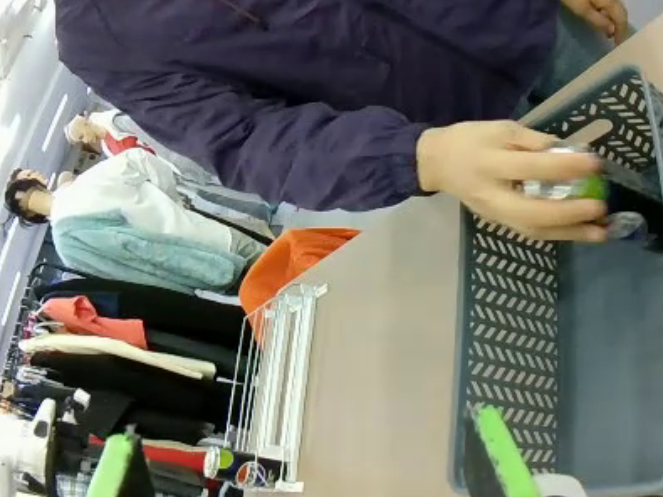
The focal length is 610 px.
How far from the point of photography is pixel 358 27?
636 millimetres

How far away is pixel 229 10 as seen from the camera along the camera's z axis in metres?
0.600

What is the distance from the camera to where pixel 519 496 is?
0.106m

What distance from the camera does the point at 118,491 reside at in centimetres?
11.2

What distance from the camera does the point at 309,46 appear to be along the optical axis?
0.630 meters
